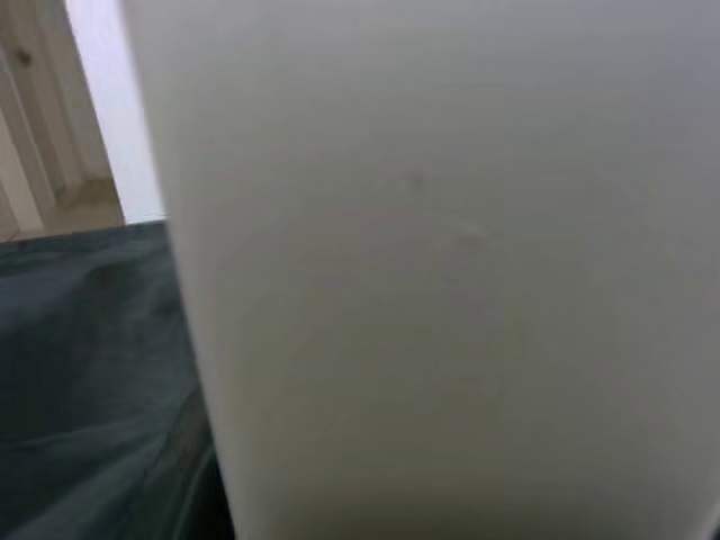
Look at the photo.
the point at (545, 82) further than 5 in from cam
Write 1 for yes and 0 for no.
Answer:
0
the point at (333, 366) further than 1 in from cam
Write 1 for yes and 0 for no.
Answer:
1
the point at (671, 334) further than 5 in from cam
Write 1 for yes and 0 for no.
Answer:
0
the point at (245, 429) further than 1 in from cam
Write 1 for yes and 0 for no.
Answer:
1
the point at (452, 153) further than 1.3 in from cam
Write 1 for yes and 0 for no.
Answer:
1
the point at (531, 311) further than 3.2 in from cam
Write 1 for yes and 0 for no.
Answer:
0
